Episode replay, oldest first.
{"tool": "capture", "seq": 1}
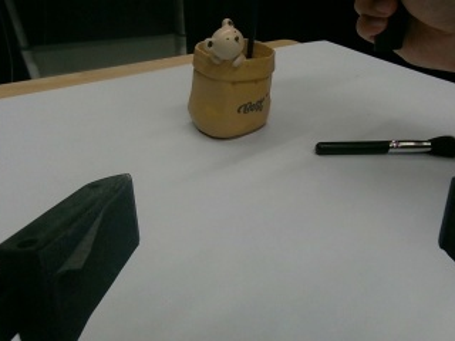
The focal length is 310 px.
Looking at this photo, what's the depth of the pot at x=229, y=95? It's 27.8cm away.
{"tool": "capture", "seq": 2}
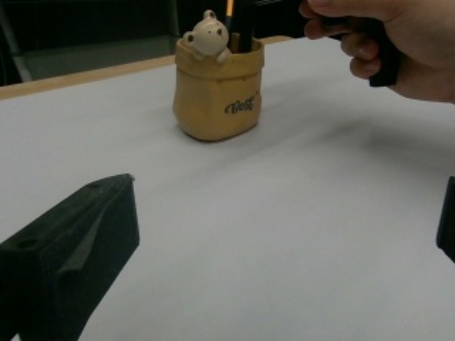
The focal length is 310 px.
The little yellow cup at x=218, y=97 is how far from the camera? Close to 25.6cm.
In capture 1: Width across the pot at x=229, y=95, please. Something like 7.4cm.
